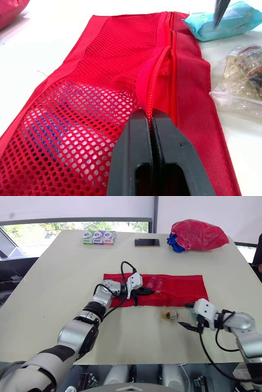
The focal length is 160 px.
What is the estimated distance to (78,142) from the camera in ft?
0.322

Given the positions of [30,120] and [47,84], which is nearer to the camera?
[30,120]

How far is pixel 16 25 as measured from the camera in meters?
0.344

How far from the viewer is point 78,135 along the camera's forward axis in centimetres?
10.2

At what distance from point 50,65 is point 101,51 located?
7.2 cm

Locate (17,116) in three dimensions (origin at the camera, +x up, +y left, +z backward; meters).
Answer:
(-0.015, 0.101, -0.140)

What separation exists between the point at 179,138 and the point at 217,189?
4.8cm

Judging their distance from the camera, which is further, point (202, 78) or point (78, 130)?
point (202, 78)

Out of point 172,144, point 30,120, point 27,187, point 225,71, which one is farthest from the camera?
point 225,71

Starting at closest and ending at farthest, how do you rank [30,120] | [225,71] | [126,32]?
1. [30,120]
2. [225,71]
3. [126,32]

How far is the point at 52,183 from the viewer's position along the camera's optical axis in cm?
8.7

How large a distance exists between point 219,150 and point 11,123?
0.526 ft

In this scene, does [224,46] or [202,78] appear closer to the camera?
[202,78]

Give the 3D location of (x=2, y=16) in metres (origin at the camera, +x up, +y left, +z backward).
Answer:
(0.146, 0.229, -0.280)

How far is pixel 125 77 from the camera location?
13.5 centimetres

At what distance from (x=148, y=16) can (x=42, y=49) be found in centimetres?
17.4

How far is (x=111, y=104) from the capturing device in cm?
11.9

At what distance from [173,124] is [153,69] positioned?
0.054 metres

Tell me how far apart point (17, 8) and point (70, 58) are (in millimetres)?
230

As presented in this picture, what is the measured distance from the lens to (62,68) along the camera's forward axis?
0.191m

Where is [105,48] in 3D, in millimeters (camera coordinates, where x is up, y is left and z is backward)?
(63, 33, -198)

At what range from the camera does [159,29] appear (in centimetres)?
21.0

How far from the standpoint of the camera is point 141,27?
0.751ft
